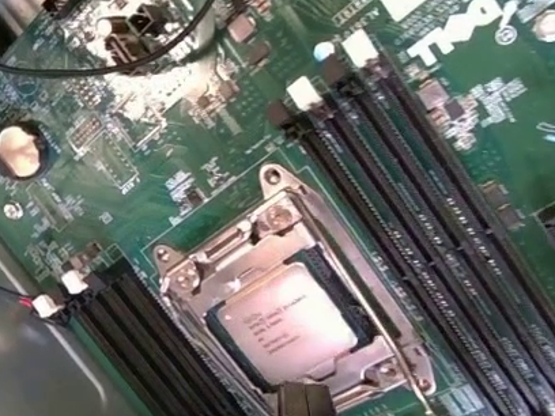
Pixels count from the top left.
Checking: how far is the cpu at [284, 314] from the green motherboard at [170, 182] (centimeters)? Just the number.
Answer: 6.5
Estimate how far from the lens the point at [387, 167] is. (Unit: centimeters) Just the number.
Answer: 17.8
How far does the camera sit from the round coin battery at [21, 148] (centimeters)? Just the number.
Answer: 21.0
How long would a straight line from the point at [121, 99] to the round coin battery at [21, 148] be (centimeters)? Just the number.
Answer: 4.8
